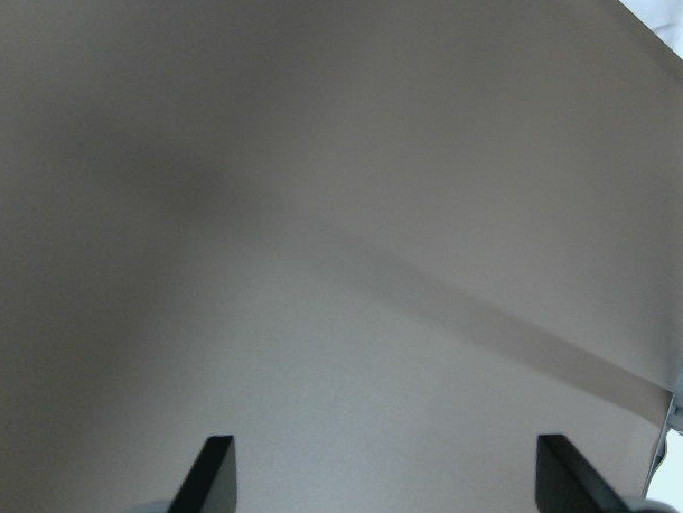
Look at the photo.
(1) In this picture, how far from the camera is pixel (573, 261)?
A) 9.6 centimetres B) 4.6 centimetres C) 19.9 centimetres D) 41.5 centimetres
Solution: D)
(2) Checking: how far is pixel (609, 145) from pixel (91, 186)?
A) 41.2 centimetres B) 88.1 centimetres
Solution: A)
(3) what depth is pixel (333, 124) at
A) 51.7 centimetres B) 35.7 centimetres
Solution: B)
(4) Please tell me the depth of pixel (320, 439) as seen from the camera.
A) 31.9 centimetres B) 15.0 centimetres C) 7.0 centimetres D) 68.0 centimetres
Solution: A)
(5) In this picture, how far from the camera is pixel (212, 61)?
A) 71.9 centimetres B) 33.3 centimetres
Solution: B)
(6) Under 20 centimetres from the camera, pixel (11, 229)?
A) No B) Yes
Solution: A)
